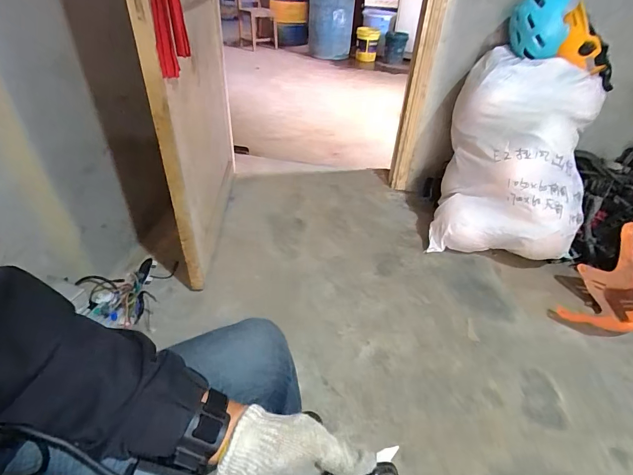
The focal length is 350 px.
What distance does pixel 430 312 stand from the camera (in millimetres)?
1135

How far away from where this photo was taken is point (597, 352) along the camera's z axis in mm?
1063

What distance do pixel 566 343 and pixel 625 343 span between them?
200 millimetres

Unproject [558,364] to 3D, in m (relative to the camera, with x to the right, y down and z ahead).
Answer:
(0.691, 0.362, 1.010)

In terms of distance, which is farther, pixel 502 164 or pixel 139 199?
pixel 139 199

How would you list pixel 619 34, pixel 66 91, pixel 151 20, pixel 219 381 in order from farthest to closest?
1. pixel 619 34
2. pixel 66 91
3. pixel 151 20
4. pixel 219 381

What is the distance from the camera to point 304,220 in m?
1.533

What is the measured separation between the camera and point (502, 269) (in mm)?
1285

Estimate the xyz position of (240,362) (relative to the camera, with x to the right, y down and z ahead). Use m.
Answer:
(-0.087, 0.143, 0.404)

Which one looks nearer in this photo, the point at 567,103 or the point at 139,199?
the point at 567,103

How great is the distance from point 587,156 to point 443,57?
0.718 meters

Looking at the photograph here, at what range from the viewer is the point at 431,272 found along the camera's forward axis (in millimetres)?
1280

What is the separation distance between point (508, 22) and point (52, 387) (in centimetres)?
143.8

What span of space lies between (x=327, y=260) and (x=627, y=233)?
3.407 ft

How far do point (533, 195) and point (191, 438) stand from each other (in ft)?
3.816

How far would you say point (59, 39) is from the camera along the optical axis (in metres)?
0.810

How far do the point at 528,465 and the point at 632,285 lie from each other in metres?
0.786

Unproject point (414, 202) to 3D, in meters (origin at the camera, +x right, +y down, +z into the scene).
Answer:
(0.435, -0.155, 1.569)

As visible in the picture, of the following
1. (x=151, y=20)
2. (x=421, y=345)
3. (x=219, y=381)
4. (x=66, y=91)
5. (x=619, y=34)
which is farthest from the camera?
(x=619, y=34)

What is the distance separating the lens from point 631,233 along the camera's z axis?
1.215 m

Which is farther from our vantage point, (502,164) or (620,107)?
(620,107)

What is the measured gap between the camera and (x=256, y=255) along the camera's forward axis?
1343mm

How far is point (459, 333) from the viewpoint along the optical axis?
1085mm
